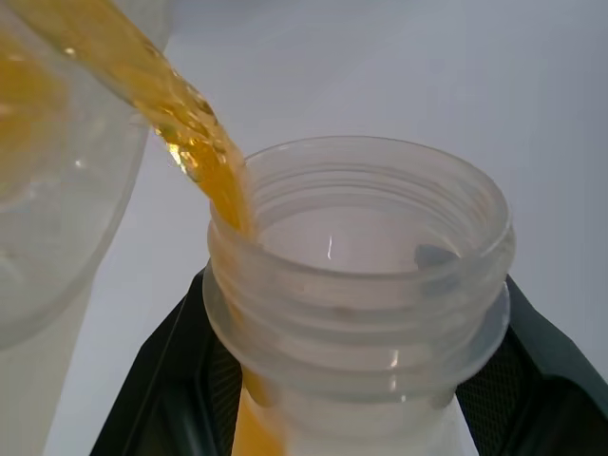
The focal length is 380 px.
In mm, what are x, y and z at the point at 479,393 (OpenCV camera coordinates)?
(35, 32, 71)

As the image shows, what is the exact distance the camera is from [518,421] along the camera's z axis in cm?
6.3

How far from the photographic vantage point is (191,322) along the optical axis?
0.216ft

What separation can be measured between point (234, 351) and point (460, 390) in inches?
1.83

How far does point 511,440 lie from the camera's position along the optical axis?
0.064 metres

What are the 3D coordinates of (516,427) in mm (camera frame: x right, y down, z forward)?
(37, 34, 63)

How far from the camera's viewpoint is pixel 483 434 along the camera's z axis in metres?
0.069

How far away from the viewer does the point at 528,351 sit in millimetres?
62

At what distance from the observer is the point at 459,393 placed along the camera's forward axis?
76 mm

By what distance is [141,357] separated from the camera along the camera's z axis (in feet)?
0.207

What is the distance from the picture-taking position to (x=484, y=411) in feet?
0.227

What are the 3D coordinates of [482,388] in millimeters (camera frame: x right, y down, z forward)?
(35, 30, 70)

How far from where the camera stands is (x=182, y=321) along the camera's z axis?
0.217ft
